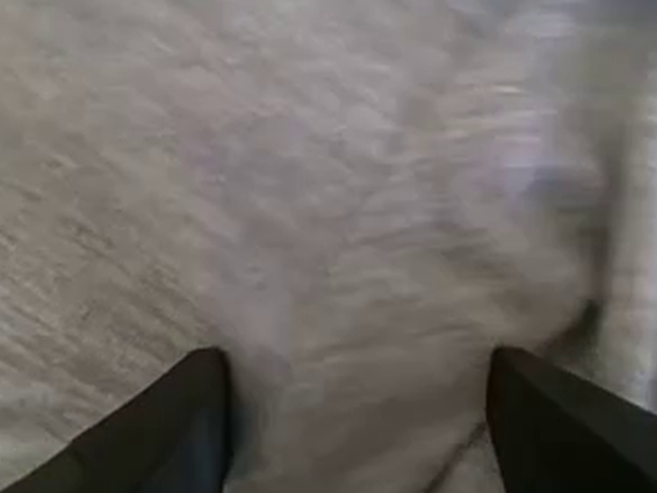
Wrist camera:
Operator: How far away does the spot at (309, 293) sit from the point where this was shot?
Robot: I'd estimate 10.6 centimeters.
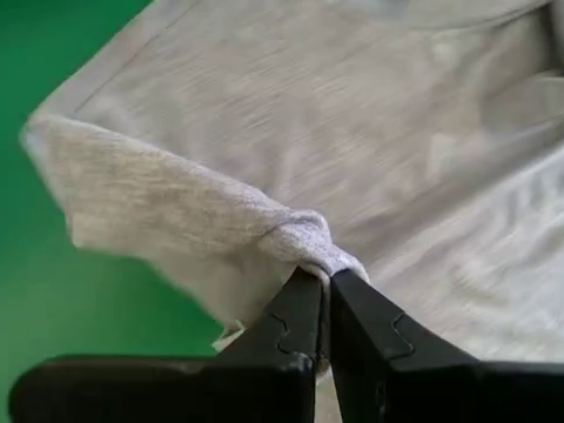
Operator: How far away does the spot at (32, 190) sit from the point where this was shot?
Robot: I'd estimate 18.6 centimeters.
